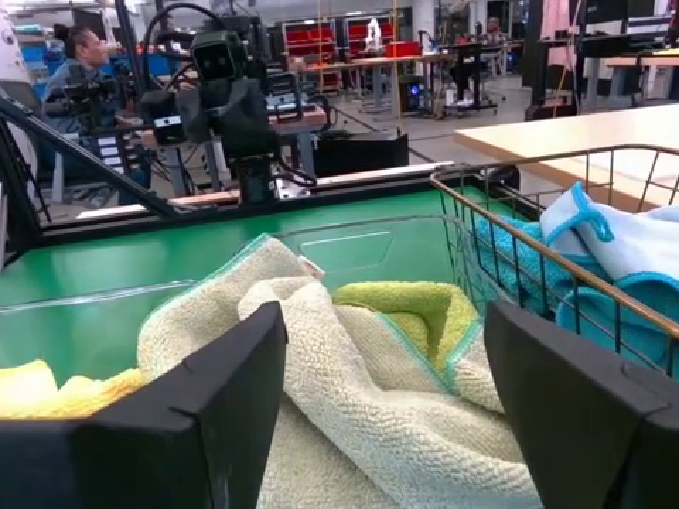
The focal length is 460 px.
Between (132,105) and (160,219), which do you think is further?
(132,105)

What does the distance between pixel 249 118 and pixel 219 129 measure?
39mm

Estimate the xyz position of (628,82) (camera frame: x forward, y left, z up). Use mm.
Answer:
(3496, -2228, 1322)

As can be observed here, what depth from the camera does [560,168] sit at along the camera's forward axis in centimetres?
76.2

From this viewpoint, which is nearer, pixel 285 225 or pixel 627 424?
pixel 627 424

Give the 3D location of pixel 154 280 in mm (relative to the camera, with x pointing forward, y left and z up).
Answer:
(576, 232, -33)

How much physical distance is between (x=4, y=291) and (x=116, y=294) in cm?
40.3

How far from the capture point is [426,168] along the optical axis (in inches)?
34.72

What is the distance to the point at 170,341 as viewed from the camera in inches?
8.36

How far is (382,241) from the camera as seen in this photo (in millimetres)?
379

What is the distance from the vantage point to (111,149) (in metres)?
2.139

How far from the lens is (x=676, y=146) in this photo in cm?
82.1

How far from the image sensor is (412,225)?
14.89 inches

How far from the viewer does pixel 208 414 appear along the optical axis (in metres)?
0.061

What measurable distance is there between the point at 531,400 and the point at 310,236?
11.49 inches

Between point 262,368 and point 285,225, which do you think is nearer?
point 262,368

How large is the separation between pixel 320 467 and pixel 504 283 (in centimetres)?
21.0
